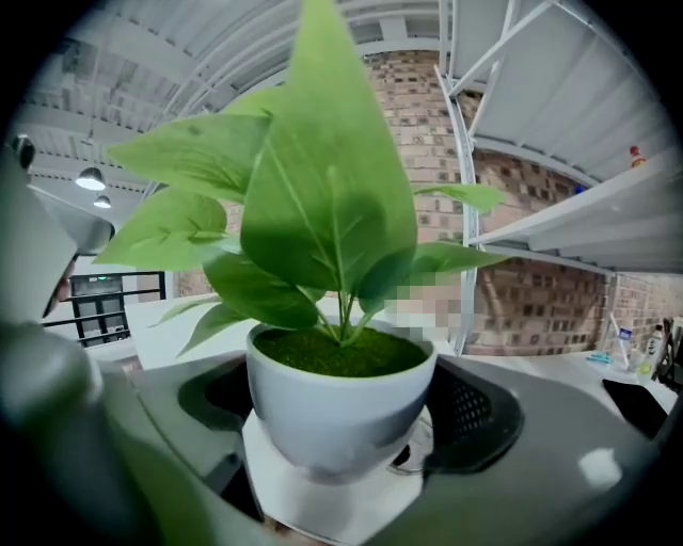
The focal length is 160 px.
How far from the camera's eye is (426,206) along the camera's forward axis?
528 mm

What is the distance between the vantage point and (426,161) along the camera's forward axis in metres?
0.515

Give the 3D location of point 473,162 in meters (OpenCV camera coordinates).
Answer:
(0.508, -0.432, 0.448)

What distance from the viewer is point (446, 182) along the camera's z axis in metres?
0.496

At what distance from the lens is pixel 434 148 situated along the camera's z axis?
49.8 centimetres

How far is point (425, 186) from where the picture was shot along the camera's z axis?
1.716ft

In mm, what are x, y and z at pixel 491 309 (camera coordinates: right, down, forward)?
(533, 129, 448)

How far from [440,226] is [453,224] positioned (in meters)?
0.049

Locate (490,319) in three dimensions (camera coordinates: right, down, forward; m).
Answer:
(0.534, 0.165, 0.450)

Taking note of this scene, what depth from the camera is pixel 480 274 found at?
461mm

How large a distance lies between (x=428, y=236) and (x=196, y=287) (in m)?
1.635

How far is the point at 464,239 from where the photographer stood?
1.474 ft

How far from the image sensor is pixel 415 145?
0.522 metres

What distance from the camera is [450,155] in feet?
1.571
